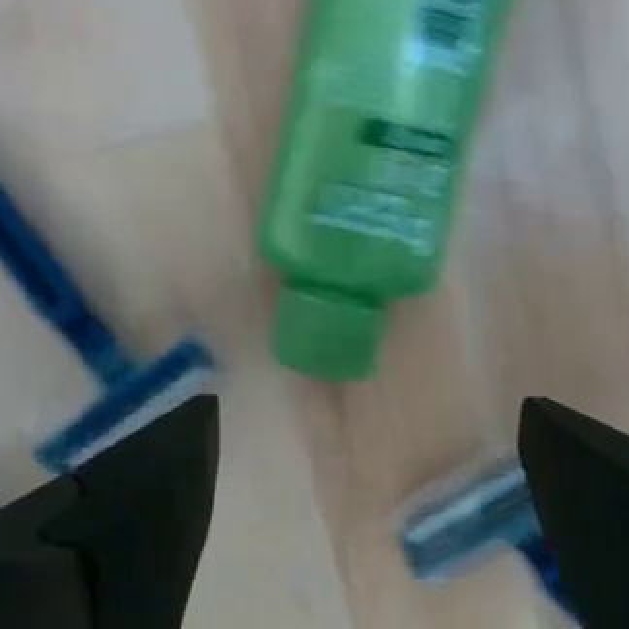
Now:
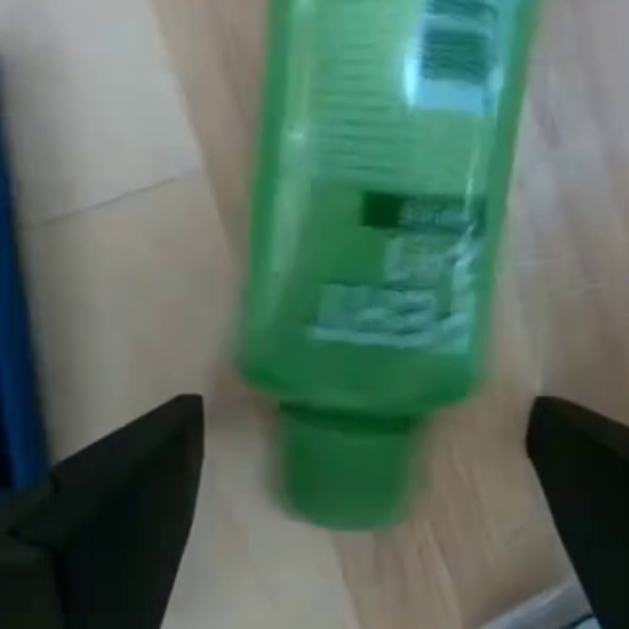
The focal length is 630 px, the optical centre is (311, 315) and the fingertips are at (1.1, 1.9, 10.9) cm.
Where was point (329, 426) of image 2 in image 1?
[315, 293]
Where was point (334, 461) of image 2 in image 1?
[321, 322]
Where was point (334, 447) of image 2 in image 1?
[321, 311]
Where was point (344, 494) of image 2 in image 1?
[328, 349]
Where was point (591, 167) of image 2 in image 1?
[517, 136]
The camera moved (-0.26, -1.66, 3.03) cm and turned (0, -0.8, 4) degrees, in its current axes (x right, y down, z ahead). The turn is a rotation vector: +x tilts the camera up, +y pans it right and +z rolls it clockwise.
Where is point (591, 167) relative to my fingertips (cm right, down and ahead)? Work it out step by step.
In image 1: (517, 136)
Lens distortion: small
With the camera's turn undone = (517, 136) rotated by (0, 0.8, -4) degrees = (514, 121)
Disparity in x = 514 − 591 = -77 px
Pixels from centre = 514 − 311 = 203 px
Depth = (focal length × move right − pixels from centre × move ahead) ÷ disparity = (630 × (-0.26) − 203 × 3.03) ÷ (-77) = (-163.8 − 615.09) ÷ (-77) = -778.89 ÷ (-77) = 10.1 cm
Right of the camera = (x − centre x) × depth ÷ focal length = (591 − 311) × 10.1 ÷ 630 = 4.5 cm
Down from the camera = (y − centre y) × depth ÷ focal length = (167 − 315) × 10.1 ÷ 630 = -2.4 cm
Offset = (right, down, depth) − fingertips = (4.5, -2.4, 10.1) − (1.1, 1.9, 10.9) = (3.4, -4.3, -0.8) cm
Between the fingers? no
